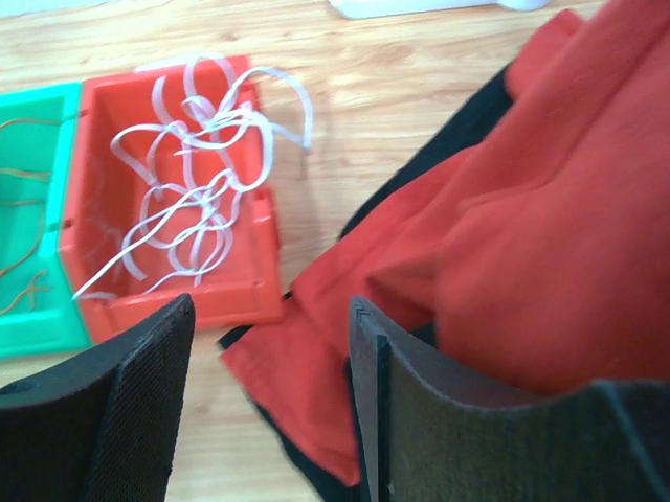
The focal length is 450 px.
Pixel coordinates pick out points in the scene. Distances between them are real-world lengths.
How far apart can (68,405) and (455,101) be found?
15.24 inches

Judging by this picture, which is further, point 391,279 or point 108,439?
point 391,279

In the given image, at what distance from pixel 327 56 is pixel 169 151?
17.4 centimetres

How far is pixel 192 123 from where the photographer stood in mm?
319

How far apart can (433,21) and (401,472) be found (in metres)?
0.45

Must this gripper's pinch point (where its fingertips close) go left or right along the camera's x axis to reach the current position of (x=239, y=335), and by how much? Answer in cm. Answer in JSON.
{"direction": "left", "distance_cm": 4.1}

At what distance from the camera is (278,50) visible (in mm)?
426

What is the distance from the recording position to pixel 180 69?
0.30 m

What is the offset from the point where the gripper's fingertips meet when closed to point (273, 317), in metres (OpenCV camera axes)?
(-0.017, 0.022, 0.123)

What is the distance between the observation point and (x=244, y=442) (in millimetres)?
264

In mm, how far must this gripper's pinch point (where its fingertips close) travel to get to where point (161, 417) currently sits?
51

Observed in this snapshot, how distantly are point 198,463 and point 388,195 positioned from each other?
220mm

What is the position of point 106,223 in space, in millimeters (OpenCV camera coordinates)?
(-150, -18, 282)

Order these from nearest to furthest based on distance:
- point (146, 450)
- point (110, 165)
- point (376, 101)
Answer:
point (146, 450) < point (110, 165) < point (376, 101)

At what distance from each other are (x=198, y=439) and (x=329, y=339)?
10.0 cm

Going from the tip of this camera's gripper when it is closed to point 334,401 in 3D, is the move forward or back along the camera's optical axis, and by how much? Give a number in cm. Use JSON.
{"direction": "forward", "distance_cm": 11.4}

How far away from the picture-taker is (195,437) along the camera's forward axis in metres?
0.27

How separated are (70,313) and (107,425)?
21.3 cm

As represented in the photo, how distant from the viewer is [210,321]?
267 mm

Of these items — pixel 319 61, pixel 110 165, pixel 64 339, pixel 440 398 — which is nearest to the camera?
pixel 440 398

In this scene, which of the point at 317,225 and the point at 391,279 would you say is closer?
the point at 391,279

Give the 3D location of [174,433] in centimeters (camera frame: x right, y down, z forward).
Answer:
(-4.4, 5.0, 11.9)

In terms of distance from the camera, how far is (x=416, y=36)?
1.412 ft

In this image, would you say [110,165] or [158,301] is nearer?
[158,301]

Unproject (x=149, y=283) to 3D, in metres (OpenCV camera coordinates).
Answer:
(-0.132, 0.023, 0.307)

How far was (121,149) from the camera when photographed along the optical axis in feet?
1.06

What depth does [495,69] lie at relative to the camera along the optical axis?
0.41 m
